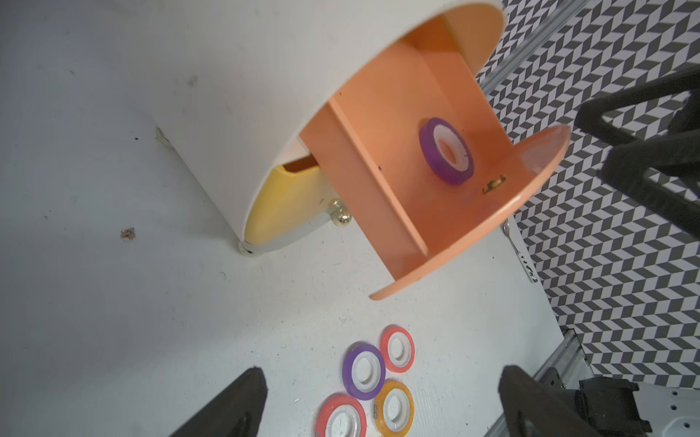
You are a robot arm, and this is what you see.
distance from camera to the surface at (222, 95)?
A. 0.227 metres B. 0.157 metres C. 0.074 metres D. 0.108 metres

D

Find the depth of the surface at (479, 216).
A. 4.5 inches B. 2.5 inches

A

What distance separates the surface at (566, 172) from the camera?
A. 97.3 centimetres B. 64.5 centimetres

B

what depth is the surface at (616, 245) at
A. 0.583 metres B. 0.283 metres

A

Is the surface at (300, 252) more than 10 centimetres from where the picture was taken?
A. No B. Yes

B

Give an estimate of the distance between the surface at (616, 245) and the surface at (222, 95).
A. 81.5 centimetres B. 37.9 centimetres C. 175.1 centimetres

A

